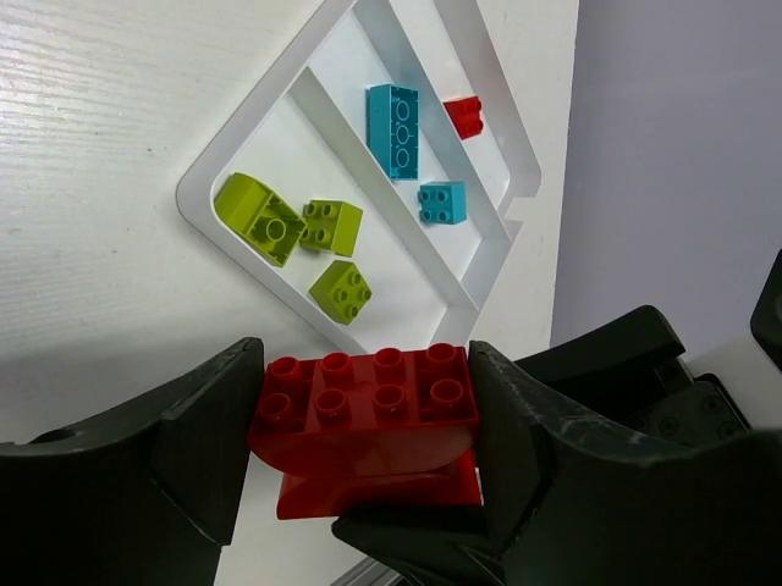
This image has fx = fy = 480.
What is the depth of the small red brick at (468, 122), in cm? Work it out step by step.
True size ≈ 3.1 cm
Edge pixels: (460, 99), (473, 136)
Size in the image = √((473 − 460)² + (136 − 99)²) = 39 px
Distance = focal length × true size / size in the image = 480 × 3.1 / 39 = 38.2 cm
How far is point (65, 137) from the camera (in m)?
0.21
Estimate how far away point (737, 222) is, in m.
0.54
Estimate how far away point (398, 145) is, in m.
0.35
